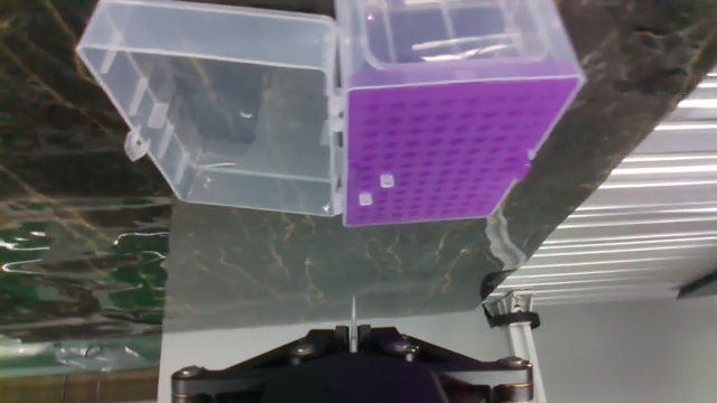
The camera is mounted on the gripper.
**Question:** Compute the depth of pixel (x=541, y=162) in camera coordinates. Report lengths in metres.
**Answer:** 0.319 metres.

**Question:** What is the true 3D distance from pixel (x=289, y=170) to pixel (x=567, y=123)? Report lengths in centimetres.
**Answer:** 15.5 centimetres.

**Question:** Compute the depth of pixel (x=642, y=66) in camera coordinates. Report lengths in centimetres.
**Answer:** 23.9 centimetres.

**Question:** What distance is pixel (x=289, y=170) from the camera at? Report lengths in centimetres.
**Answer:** 28.1 centimetres.

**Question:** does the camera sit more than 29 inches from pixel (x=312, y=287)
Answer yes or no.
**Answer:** No.

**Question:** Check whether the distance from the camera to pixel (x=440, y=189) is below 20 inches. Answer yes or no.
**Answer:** Yes.

